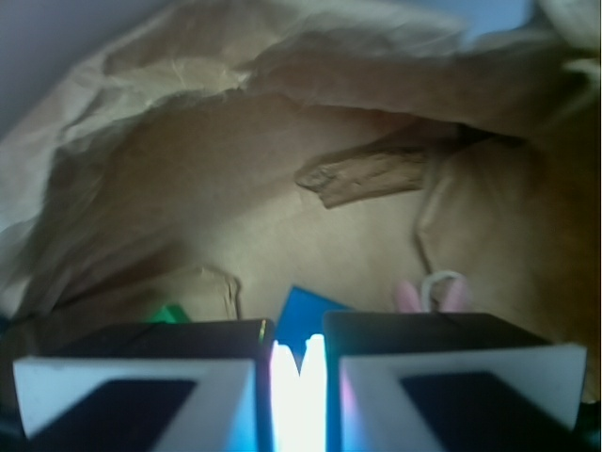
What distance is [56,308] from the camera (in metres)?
0.155

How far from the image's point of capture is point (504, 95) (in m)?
0.086

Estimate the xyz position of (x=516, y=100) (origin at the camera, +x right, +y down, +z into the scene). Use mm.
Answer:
(67, -38, 85)

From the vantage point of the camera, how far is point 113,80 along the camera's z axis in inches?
2.69

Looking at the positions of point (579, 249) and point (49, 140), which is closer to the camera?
point (49, 140)

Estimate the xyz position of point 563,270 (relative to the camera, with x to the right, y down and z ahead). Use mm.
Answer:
(141, 20, 146)

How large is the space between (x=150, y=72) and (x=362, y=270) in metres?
0.129

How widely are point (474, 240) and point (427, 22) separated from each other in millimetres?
120

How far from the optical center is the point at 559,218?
5.54 inches

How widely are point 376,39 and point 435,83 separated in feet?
0.095

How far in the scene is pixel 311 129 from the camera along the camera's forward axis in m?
0.145

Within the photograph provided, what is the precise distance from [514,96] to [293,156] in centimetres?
9.3

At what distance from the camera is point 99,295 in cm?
15.9

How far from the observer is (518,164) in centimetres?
14.3

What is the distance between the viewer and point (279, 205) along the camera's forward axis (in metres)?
0.162

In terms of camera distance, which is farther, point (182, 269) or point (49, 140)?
point (182, 269)

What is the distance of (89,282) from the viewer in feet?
0.513

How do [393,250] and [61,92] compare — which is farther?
[393,250]

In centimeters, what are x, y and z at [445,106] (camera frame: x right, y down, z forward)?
(5.4, -4.2, 10.2)

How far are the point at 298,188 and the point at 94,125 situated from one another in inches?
4.11

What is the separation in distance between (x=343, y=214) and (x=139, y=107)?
0.113 m
